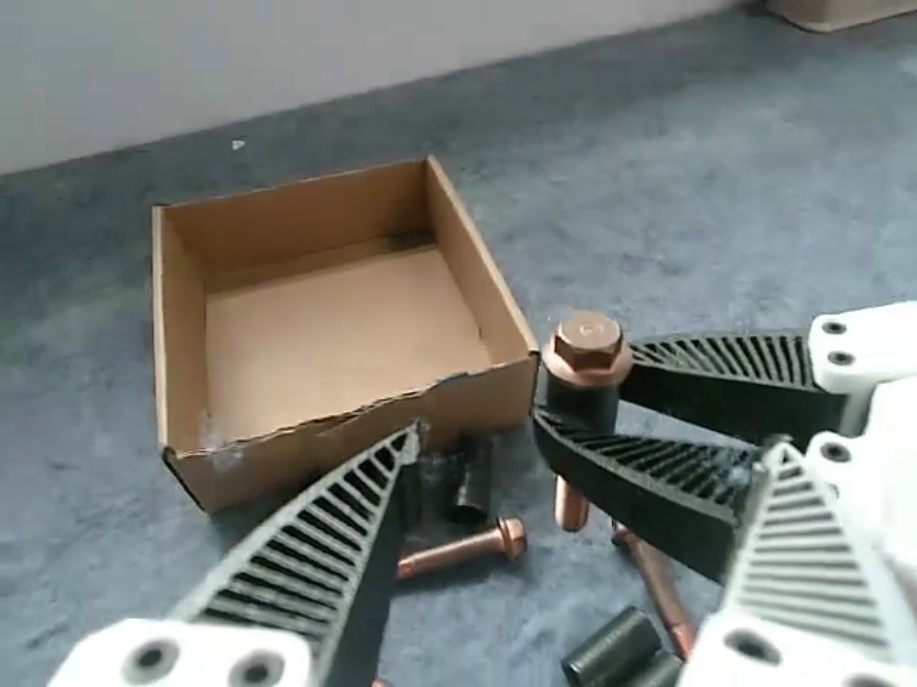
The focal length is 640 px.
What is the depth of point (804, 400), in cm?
14.2
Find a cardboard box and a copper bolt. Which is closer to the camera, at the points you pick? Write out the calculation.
Cardboard box: at (335, 308), depth ≈ 34.9 cm
Copper bolt: at (505, 537), depth ≈ 26.1 cm
Depths: 26.1 < 34.9
Answer: copper bolt
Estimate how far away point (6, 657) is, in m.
0.243
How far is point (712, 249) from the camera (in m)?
0.374
